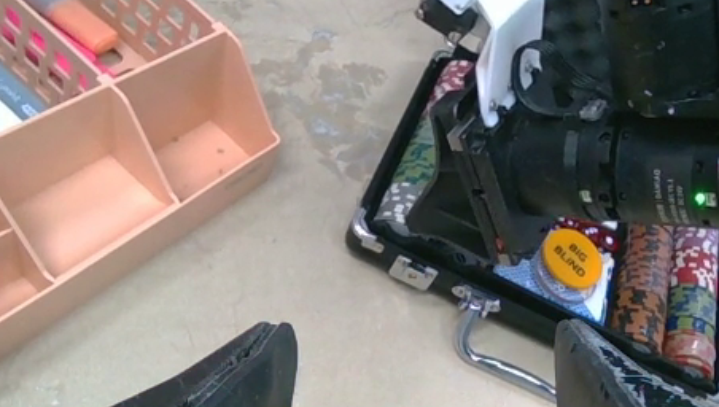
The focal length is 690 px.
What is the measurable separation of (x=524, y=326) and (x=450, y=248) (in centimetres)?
7.7

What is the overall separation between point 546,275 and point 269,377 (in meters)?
0.376

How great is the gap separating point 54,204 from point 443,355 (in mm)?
252

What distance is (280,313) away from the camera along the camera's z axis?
0.442m

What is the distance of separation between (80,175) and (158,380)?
5.09 inches

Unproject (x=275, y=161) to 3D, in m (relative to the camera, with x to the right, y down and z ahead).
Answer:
(-0.055, -0.028, 0.479)

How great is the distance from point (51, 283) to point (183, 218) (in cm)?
8.4

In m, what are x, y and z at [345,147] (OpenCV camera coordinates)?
(-0.009, -0.043, 0.532)

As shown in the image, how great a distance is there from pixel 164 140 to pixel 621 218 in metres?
0.307

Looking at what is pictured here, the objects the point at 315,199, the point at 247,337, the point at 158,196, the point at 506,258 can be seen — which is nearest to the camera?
the point at 247,337

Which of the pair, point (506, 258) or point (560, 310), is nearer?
point (506, 258)

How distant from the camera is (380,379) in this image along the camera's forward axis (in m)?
0.435

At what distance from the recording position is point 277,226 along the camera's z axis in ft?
1.562

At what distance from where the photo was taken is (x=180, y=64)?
1.408 ft

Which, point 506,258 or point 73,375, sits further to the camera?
point 73,375

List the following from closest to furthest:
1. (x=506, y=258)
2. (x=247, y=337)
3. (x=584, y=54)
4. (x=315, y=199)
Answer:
1. (x=247, y=337)
2. (x=506, y=258)
3. (x=315, y=199)
4. (x=584, y=54)

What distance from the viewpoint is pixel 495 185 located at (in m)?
0.332

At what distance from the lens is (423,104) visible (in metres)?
0.534

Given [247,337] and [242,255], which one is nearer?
[247,337]

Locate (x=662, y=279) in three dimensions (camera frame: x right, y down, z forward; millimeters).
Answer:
(227, 56, 485)

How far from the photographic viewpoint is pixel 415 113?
52.5 centimetres

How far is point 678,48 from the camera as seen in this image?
25.6 cm

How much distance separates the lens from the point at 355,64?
1.913 ft
